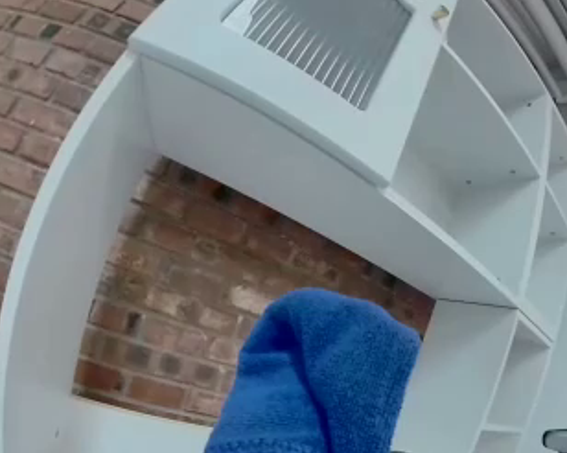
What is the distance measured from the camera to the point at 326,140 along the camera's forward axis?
29.3cm

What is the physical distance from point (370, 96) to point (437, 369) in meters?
0.569

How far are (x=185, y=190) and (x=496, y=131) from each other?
636 millimetres

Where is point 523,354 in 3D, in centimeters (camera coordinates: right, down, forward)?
(65.5, 31.1, 52.5)

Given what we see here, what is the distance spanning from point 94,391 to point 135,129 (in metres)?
0.459

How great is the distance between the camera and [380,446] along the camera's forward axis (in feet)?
0.201

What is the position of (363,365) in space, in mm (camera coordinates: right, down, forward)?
(25, 44, 78)

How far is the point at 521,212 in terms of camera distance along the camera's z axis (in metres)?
0.509

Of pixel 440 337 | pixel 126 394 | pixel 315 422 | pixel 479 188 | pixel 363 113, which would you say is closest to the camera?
pixel 315 422

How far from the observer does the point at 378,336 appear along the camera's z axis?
8.5cm

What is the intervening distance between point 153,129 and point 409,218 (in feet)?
1.239

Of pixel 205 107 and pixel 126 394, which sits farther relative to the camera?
pixel 126 394

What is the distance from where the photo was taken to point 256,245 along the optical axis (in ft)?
1.932

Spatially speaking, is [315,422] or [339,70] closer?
[315,422]

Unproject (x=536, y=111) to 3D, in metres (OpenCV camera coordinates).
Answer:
(0.667, -0.383, 0.605)

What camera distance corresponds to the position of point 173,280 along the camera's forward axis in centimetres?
52.7

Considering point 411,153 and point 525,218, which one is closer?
point 525,218

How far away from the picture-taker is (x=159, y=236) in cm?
53.3

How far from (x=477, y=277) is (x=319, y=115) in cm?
36.4

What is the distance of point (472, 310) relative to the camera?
519 mm

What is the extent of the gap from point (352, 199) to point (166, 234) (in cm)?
35.4

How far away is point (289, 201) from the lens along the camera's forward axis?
0.479 meters

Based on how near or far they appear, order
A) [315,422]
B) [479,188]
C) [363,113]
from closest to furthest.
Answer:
1. [315,422]
2. [363,113]
3. [479,188]
